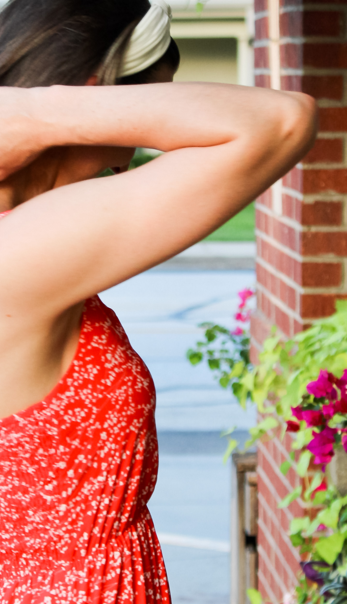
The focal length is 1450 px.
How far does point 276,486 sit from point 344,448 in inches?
53.1

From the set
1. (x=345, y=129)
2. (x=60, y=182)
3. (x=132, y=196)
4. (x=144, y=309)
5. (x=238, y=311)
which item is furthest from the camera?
(x=144, y=309)

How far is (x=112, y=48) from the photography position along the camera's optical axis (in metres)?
1.81

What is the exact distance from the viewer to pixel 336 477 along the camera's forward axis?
3.26 meters

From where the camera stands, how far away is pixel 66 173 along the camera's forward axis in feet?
6.25

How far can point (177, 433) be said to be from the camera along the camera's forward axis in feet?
30.2

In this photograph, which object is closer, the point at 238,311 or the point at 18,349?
the point at 18,349

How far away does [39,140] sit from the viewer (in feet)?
5.63

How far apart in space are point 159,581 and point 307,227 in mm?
1874

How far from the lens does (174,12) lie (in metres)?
23.1

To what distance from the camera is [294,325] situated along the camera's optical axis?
376cm

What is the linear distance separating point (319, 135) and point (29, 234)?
2134mm

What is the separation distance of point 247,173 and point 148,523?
0.51 m

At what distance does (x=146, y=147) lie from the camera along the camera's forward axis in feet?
5.52

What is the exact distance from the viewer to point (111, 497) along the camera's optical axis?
5.87 feet

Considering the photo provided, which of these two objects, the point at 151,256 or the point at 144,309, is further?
the point at 144,309

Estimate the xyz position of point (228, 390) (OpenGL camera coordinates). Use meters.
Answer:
(0.40, -0.65, -10.61)

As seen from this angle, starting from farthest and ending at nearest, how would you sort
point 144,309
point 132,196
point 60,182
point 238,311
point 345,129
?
1. point 144,309
2. point 238,311
3. point 345,129
4. point 60,182
5. point 132,196

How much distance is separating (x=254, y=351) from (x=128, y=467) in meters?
2.76

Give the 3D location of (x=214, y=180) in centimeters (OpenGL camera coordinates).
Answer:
(5, 14, -162)

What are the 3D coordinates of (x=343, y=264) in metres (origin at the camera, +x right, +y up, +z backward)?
(0.43, 0.09, -3.68)

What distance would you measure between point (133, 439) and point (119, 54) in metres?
0.48
